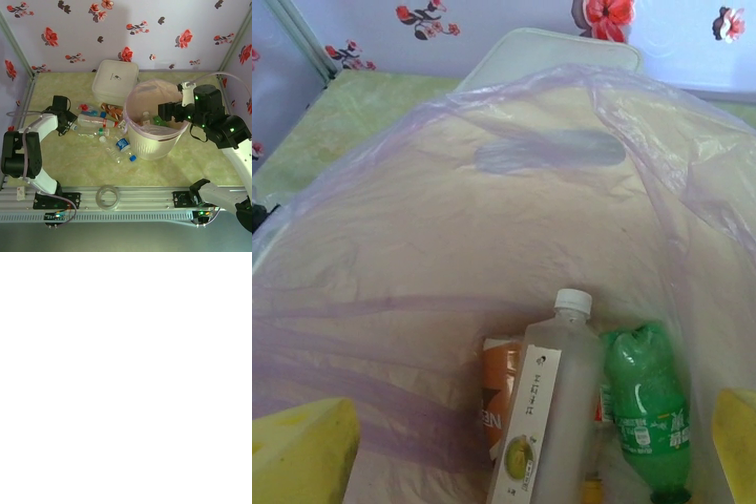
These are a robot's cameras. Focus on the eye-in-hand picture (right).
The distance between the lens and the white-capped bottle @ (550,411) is 0.296 m.
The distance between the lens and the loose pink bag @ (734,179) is 0.165 m.
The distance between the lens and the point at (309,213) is 0.204 m.
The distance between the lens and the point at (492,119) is 0.215 m.
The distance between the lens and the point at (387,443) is 0.268 m.
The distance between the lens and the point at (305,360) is 0.216 m.
